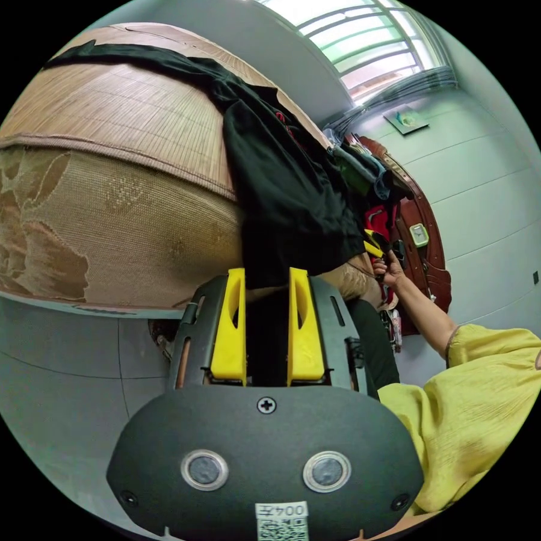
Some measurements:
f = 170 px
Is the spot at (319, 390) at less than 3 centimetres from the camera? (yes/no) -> No
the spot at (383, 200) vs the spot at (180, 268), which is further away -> The spot at (383, 200)
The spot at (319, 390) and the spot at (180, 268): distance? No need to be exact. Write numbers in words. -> Eighteen centimetres
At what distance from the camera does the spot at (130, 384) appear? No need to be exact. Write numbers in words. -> Forty-four centimetres
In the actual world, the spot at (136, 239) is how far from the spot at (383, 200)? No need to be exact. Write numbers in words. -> One hundred forty-eight centimetres
